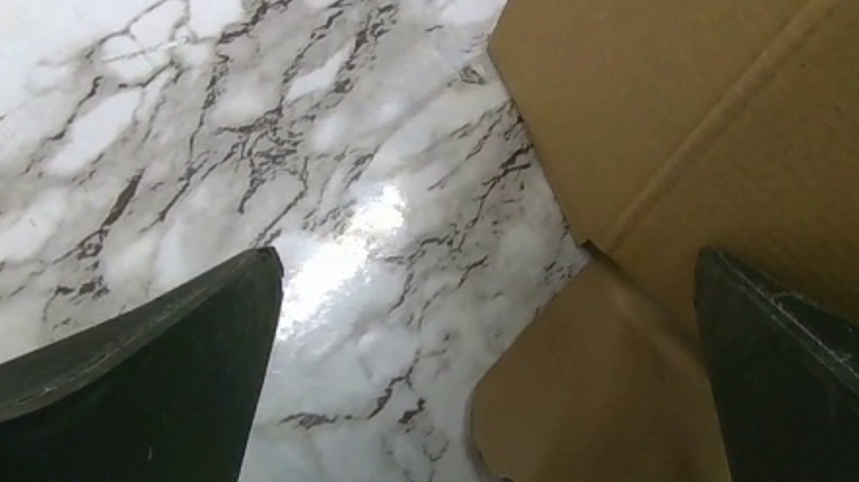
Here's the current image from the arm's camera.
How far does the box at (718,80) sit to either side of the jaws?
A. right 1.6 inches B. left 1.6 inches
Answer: A
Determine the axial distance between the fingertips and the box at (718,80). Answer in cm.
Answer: 1.1 centimetres
